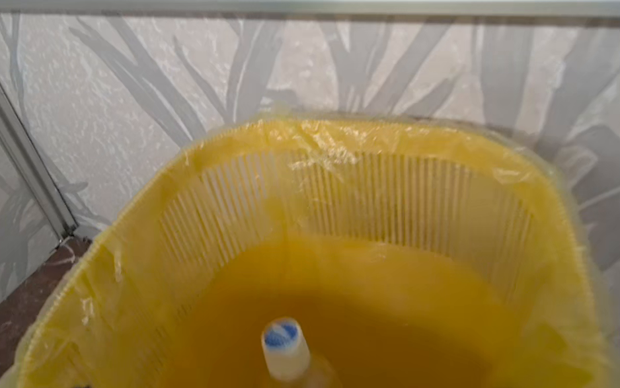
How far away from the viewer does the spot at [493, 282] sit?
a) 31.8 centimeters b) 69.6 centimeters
a
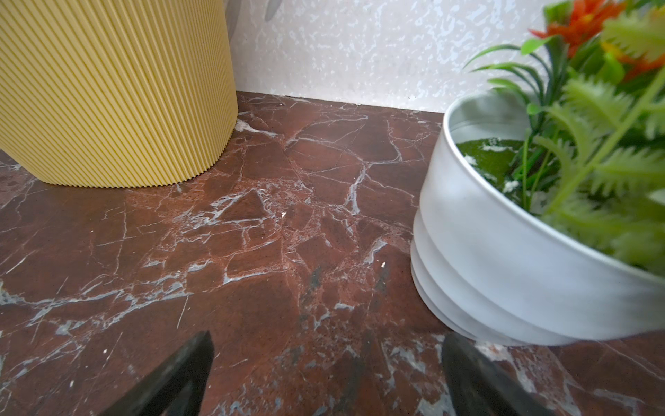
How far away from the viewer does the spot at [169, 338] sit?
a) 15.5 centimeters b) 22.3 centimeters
a
